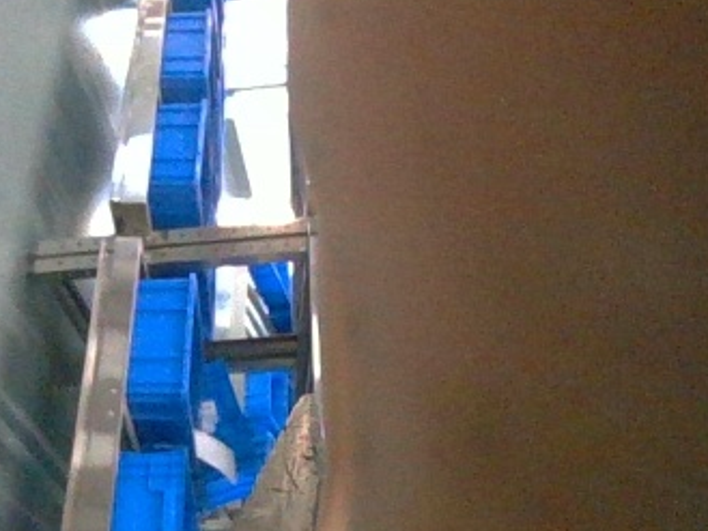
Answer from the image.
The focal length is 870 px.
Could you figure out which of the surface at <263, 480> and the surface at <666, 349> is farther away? surface at <263, 480>
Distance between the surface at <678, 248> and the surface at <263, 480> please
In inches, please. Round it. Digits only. 2
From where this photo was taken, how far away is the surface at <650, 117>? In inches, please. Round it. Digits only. 2
